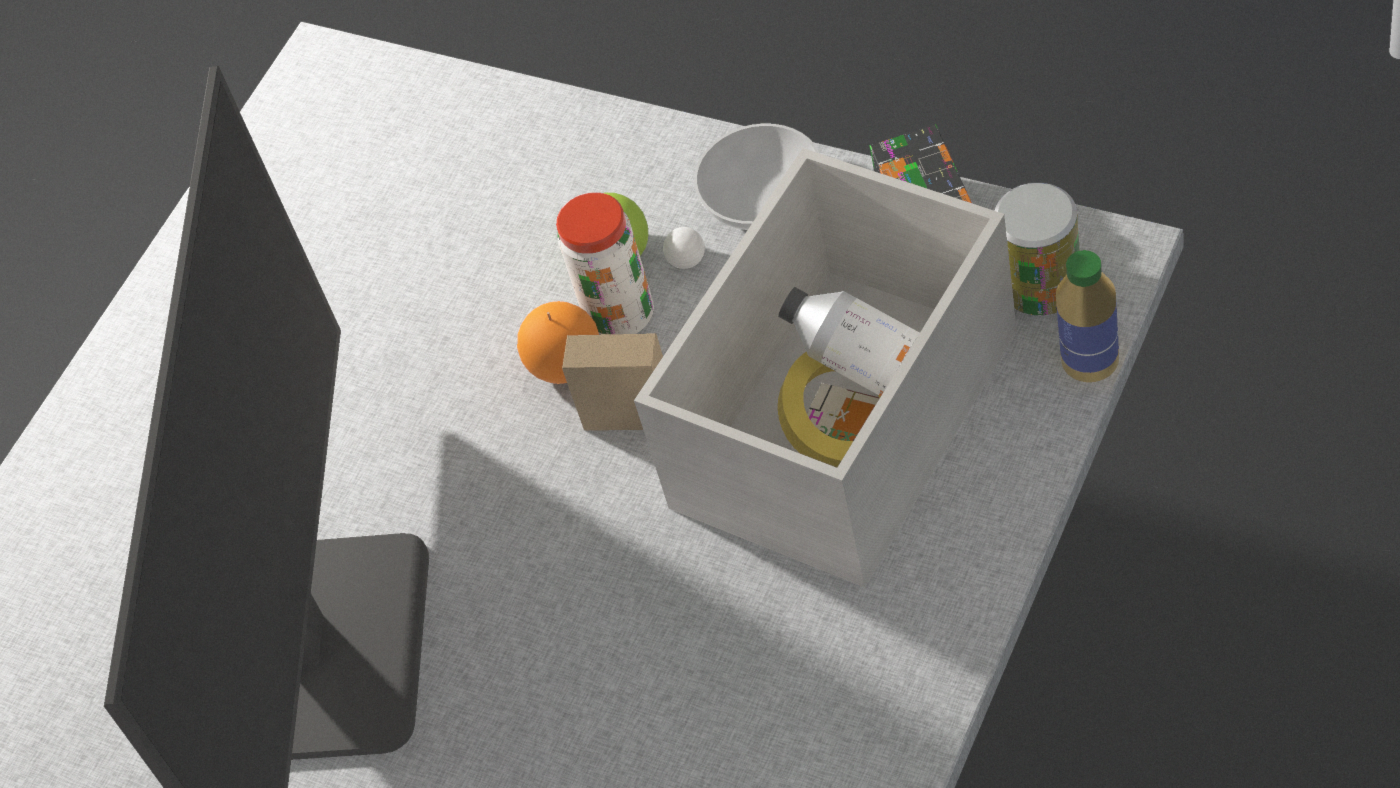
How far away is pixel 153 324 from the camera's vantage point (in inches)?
99.52

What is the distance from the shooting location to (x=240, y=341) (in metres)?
2.09

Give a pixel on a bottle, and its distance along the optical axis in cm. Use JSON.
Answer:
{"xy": [849, 336], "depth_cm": 219.7}

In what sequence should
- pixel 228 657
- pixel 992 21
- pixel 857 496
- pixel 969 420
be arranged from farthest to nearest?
pixel 992 21
pixel 969 420
pixel 857 496
pixel 228 657

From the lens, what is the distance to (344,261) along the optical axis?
253.4 centimetres

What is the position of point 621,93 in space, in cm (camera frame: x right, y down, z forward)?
(-10.8, -41.3, 352.4)

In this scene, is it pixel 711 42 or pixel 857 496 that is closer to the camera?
pixel 857 496

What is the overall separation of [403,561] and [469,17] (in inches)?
59.80

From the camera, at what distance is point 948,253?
7.521ft

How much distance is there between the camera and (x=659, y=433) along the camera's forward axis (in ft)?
7.19

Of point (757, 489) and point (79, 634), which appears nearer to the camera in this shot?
point (757, 489)

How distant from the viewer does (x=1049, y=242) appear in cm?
226.9

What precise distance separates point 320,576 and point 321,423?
13.9cm

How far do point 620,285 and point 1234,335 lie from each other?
1059mm

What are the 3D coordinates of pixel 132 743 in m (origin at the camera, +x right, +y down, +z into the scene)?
(-0.397, 0.245, 1.796)

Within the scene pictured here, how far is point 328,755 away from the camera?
86.85 inches

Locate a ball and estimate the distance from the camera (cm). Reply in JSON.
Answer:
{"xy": [683, 247], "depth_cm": 242.8}

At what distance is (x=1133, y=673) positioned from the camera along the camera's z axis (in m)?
2.88

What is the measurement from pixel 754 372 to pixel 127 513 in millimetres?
602
